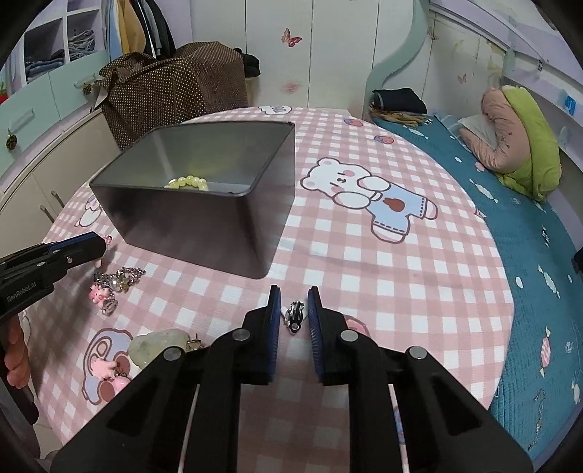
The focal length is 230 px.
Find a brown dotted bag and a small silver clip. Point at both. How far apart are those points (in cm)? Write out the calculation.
Brown dotted bag: pixel (175, 91), depth ≈ 57.0 cm
Small silver clip: pixel (294, 314), depth ≈ 12.5 cm
Offset across the image ≈ 67.2 cm
Depth offset = 57.0 - 12.5 = 44.5 cm
Total distance = √(offset across the image² + depth offset²) = √(67.2² + 44.5²) = 80.6 cm
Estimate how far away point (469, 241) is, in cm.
15.9
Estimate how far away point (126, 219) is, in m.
0.134
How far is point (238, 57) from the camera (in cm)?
79.6
